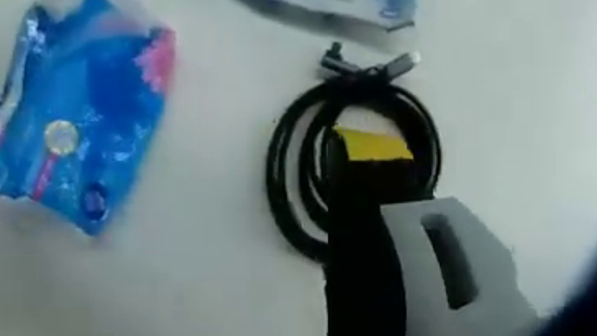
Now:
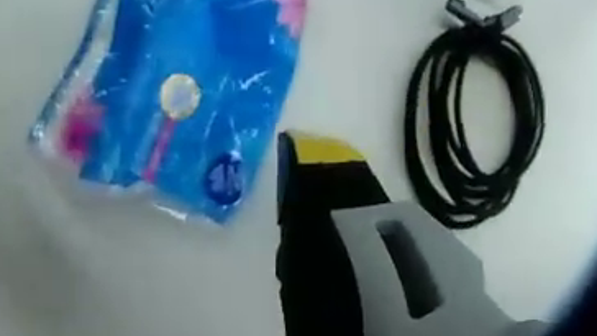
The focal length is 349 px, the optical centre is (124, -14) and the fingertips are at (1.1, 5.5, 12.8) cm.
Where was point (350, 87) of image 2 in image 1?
[212, 134]
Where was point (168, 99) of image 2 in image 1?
[50, 139]
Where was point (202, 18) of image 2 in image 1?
[80, 78]
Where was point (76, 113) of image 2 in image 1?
out of view
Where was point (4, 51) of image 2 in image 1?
out of view
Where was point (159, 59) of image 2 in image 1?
[46, 109]
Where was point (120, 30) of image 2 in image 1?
[26, 84]
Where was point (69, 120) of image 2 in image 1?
out of view
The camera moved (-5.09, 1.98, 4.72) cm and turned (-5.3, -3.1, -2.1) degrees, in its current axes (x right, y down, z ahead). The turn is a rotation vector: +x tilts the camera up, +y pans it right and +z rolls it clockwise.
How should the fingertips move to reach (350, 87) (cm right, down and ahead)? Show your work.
Same point in image 1: (212, 134)
Lens distortion: too large to triangulate
Estimated depth ≈ 13.6 cm
Right of the camera ≈ 10.8 cm
Down from the camera ≈ 4.9 cm
Offset = (right, down, depth) − fingertips = (10.8, 4.9, 13.6) − (1.1, 5.5, 12.8) = (9.7, -0.6, 0.8) cm
Between the fingers? no
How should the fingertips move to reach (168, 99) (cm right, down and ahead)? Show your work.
Same point in image 1: (50, 139)
Lens distortion: too large to triangulate
Estimated depth ≈ 13.5 cm
Right of the camera ≈ 1.8 cm
Down from the camera ≈ 4.6 cm
Offset = (right, down, depth) − fingertips = (1.8, 4.6, 13.5) − (1.1, 5.5, 12.8) = (0.7, -0.9, 0.7) cm
Between the fingers? maybe
